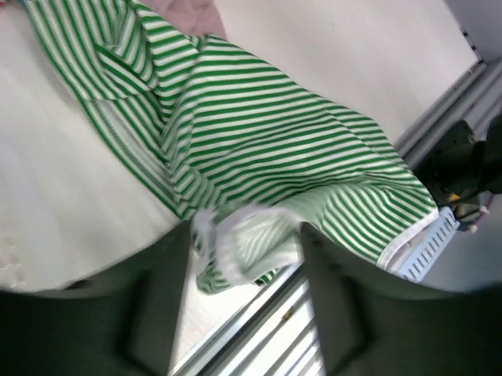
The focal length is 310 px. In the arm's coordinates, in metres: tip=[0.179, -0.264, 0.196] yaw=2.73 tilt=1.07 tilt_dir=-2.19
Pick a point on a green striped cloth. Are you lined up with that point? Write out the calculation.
Green striped cloth: at (215, 129)
Where the gripper would land, going straight down: (186, 236)
Error right in the image ≈ 0.020 m
Error up in the image ≈ 0.109 m
Image right, in the arm's axes = (cos(yaw), sin(yaw)) = (cos(2.73), sin(2.73)) = (-0.916, 0.400)
Image up, in the arm's axes = (-sin(yaw), cos(yaw)) = (-0.400, -0.916)
Move = error right · image right + error up · image up = 0.020 · (-0.916, 0.400) + 0.109 · (-0.400, -0.916) = (-0.062, -0.092) m
Target = tip + move = (0.179, -0.264) + (-0.062, -0.092) = (0.117, -0.356) m
Distance to move = √((-0.062)² + (-0.092)²) = 0.111 m
Lined up (within 0.02 m)? 0.111 ≥ 0.02, so no
